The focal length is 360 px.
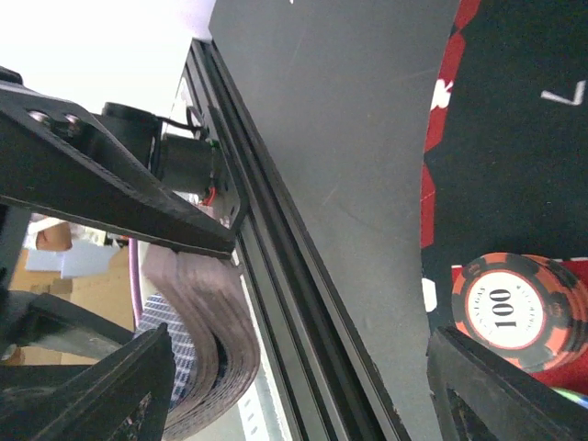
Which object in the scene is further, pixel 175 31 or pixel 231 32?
pixel 175 31

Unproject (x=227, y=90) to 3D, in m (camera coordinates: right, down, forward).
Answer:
(-0.081, -0.169, 0.461)

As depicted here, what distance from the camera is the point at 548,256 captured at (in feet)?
0.418

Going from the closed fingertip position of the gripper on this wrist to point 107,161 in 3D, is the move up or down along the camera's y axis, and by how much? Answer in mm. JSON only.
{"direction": "up", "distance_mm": 54}

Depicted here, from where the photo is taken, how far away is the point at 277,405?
0.888 ft

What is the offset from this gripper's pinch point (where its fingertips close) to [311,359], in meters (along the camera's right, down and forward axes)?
(0.012, 0.059, 0.145)

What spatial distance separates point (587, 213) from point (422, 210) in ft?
0.221

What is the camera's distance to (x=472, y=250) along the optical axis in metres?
0.152

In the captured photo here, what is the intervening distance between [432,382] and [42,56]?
0.692 meters

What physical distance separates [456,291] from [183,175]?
1.020ft

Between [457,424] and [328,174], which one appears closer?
[457,424]

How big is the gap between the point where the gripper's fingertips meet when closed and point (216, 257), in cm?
3.8

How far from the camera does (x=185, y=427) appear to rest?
0.097m

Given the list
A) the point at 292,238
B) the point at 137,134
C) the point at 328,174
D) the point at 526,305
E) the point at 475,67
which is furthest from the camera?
the point at 137,134

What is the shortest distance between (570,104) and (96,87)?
2.217 ft

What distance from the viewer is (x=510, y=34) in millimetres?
147

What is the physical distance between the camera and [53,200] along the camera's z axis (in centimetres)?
8.6

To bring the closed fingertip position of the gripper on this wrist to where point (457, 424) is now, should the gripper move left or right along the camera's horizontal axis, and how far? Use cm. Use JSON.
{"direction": "right", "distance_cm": 3.4}

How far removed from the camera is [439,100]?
0.571 feet

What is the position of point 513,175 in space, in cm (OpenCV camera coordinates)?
(8.8, -1.8, 14.1)

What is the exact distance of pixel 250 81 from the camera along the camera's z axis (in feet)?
1.255

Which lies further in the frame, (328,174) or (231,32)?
(231,32)

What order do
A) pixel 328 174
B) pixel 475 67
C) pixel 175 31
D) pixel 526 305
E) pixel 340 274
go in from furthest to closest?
1. pixel 175 31
2. pixel 328 174
3. pixel 340 274
4. pixel 475 67
5. pixel 526 305

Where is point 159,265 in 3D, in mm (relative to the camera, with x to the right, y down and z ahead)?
(-32, 11, 89)

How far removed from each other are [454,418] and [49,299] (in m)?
0.145

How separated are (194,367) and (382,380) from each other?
134 mm

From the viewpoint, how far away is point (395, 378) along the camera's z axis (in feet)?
0.600
